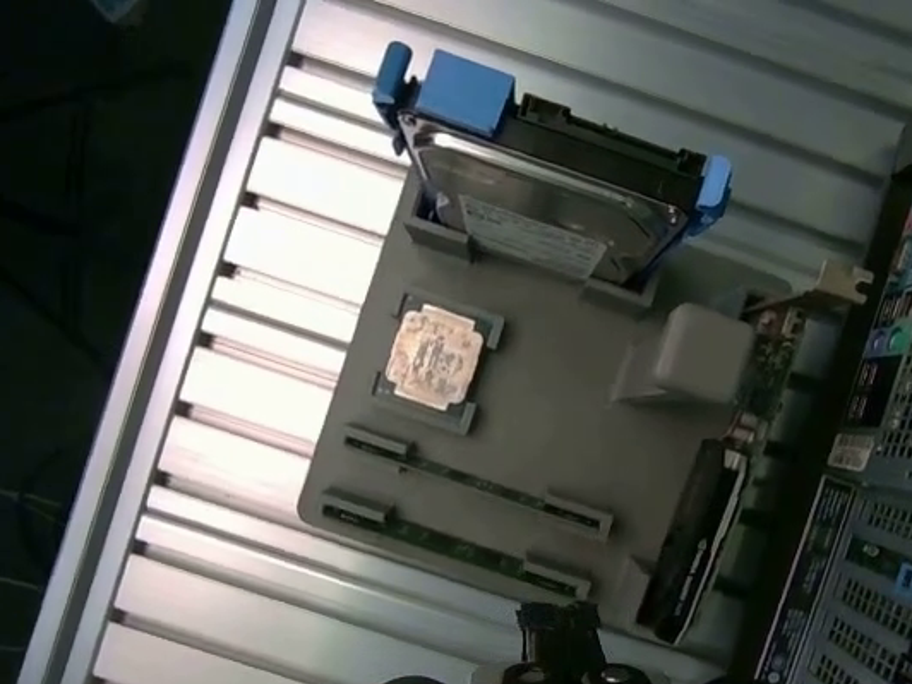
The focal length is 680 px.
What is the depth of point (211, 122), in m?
0.364
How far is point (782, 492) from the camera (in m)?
0.373
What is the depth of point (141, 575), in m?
0.369
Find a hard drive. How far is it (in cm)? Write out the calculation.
Pixel: (552, 189)
Edges: (384, 119), (686, 236)
Apparent size = sqrt((686 - 384)**2 + (236 - 119)**2) = 324 px
Actual size ~ 11.1 cm
Distance = focal length * actual size / apparent size = 680 * 11.1 / 324 = 23.3 cm
